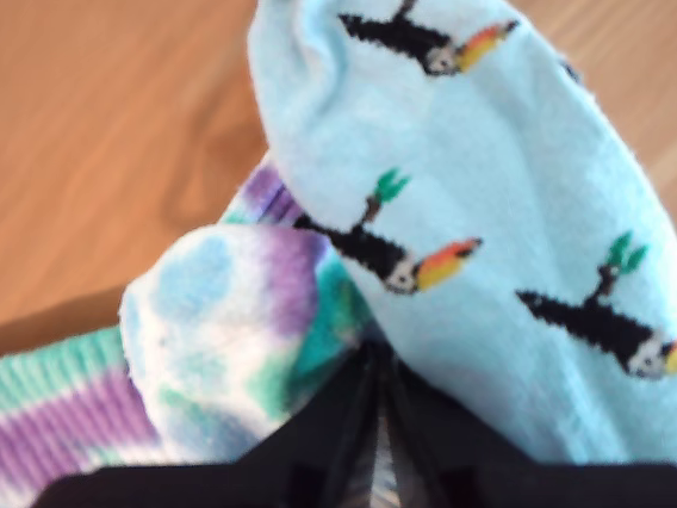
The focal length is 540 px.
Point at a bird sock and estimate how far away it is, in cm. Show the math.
Location: (502, 233)
Endpoints: (378, 320), (615, 131)
Apparent size = √((615 − 378)² + (320 − 131)²) = 303 px
True size ≈ 5.2 cm
Distance from the camera = focal length × true size ÷ apparent size = 540 × 5.2 ÷ 303 = 9.3 cm
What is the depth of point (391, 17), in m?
0.103
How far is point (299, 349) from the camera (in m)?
0.112
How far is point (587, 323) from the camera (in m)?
0.089
